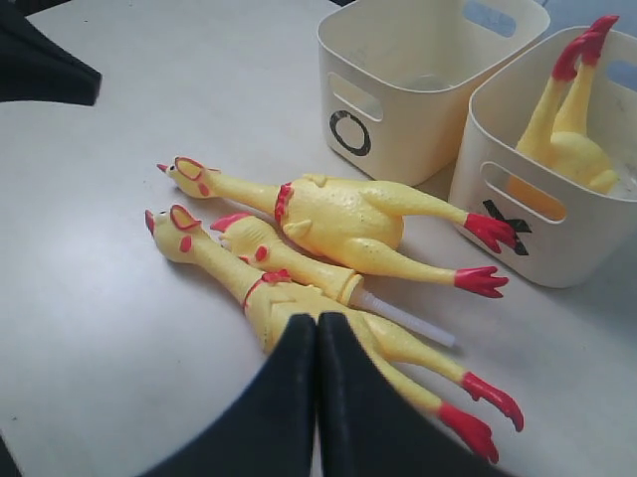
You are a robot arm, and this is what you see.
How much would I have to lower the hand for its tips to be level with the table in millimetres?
302
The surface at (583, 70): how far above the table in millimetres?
183
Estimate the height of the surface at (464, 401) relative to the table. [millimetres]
0
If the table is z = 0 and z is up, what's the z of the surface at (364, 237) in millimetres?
62
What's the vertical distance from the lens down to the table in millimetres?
415
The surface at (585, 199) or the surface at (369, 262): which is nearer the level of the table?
surface at (369, 262)
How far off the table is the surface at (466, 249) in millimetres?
0
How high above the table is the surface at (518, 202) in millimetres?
93
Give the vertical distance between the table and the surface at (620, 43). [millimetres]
133
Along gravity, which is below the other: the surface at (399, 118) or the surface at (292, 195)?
surface at (292, 195)
